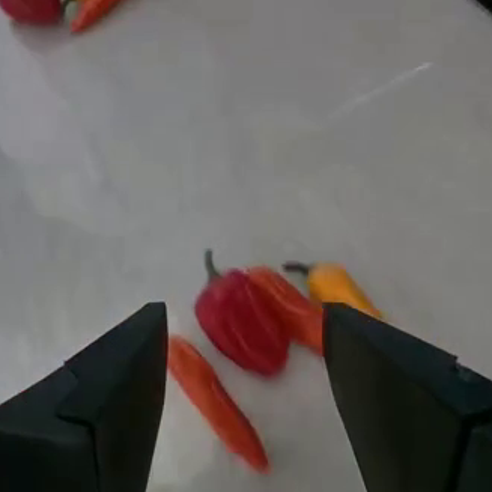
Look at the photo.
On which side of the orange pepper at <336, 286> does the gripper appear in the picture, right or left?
left

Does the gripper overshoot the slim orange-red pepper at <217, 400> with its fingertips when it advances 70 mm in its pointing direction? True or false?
True

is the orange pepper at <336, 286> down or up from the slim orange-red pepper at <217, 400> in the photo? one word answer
up

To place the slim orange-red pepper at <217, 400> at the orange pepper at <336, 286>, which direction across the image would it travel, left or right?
right

